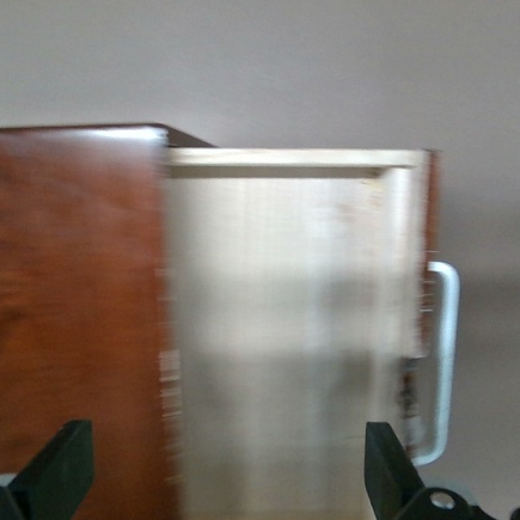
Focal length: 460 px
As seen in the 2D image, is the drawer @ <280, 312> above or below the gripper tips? In the 2D image, the drawer @ <280, 312> is above the gripper tips.
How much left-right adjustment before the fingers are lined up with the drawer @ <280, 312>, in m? Something like 0.027 metres to the right.
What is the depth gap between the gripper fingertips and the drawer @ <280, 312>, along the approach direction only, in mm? 218 millimetres more.
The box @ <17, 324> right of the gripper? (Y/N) N
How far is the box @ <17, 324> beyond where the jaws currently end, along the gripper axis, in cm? Close to 13.4 centimetres.
